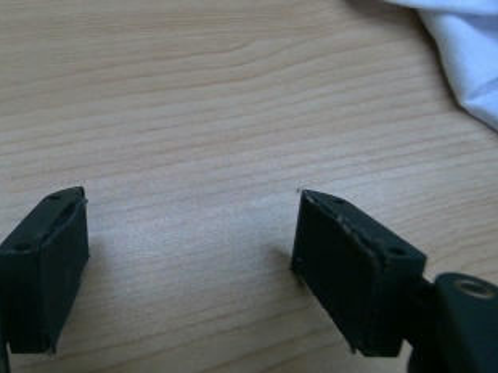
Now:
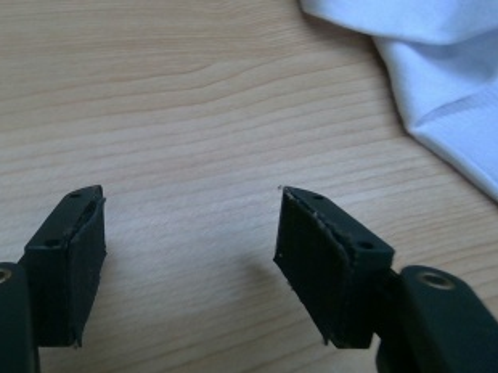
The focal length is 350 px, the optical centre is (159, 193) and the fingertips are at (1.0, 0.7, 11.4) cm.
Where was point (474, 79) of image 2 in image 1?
out of view
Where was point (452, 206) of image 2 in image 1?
out of view
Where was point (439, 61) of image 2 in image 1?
[494, 33]
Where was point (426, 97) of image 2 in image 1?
[481, 68]
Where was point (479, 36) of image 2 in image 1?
out of view
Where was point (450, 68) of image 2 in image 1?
out of view
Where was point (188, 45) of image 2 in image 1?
[226, 25]
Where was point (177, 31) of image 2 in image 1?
[215, 12]
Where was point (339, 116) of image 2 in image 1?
[385, 91]
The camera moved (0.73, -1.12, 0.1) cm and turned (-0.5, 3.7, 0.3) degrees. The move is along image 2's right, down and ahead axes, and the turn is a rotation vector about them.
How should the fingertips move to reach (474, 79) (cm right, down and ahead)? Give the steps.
Match in image 1: out of view, so can't triangulate
Estimated depth ≈ 14.5 cm
Right of the camera ≈ 13.2 cm
Down from the camera ≈ -4.8 cm
From the fingertips = (right, down, depth) - fingertips = (13.2, -4.8, 14.5) - (1.0, 0.7, 11.4) = (12.2, -5.5, 3.1) cm
Would closing now pinch that exact spot? no
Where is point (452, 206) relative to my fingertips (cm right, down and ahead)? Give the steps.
Match in image 1: out of view, so can't triangulate
Estimated depth ≈ 12.8 cm
Right of the camera = (x - centre x) * depth / focal length = (452 - 159) * 12.8 / 350 = 10.7 cm
Down from the camera = (y - centre y) * depth / focal length = (206 - 193) * 12.8 / 350 = 0.5 cm
From the fingertips = (right, down, depth) - fingertips = (10.7, 0.5, 12.8) - (1.0, 0.7, 11.4) = (9.7, -0.2, 1.4) cm
Would closing now pinch that exact spot? no
